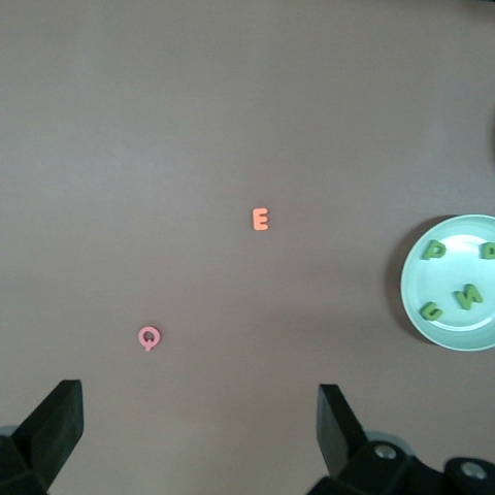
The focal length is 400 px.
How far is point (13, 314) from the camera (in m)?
0.625
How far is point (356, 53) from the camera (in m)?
0.570
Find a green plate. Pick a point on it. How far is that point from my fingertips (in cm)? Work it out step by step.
Where the fingertips would meet: pixel (200, 403), depth ≈ 16.4 cm
Green plate: pixel (471, 273), depth ≈ 58.7 cm
Forward = object depth − fingertip depth = 58.7 − 16.4 = 42.3 cm
Right of the fingertips ≈ 37.4 cm
Down from the fingertips ≈ -3.0 cm
Distance = √(forward² + right² + down²) = √(42.3² + 37.4² + (-3.0)²) = 56.5 cm
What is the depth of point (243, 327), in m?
0.613
